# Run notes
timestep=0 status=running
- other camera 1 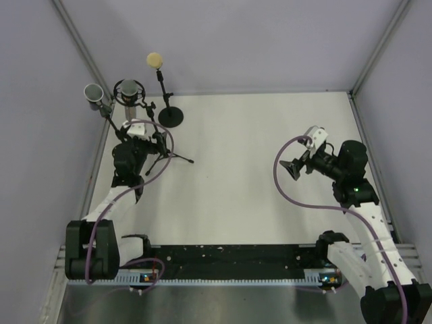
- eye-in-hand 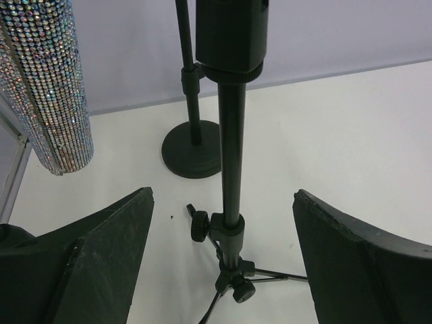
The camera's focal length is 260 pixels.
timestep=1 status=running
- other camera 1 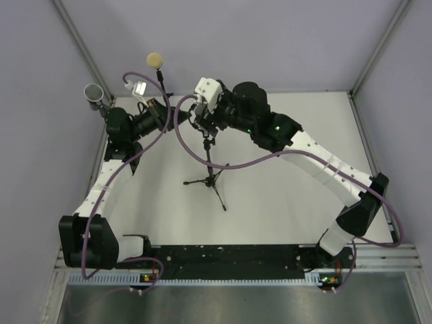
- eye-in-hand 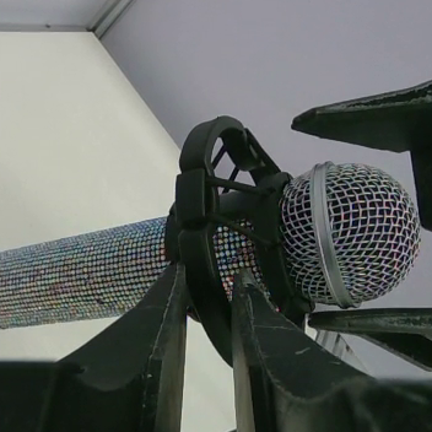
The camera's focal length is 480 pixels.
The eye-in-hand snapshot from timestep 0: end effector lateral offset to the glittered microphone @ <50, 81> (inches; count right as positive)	-3.2
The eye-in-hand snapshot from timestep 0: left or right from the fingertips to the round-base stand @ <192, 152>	left
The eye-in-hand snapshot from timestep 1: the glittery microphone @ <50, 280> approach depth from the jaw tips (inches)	1.2
